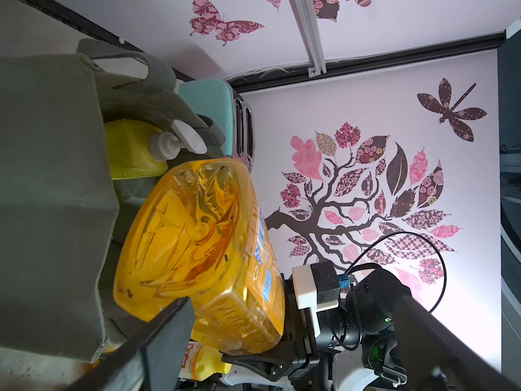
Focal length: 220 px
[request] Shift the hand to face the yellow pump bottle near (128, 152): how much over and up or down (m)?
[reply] 0.202 to the left; 0.003 up
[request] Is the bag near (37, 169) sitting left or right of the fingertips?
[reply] left
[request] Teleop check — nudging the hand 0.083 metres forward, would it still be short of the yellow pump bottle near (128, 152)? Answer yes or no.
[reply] Yes
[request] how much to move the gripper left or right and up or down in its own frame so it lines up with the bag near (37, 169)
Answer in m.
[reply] 0.183 to the left; 0.028 up
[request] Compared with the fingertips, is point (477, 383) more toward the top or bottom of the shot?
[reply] Bottom
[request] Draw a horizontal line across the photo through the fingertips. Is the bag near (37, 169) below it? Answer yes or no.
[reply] No
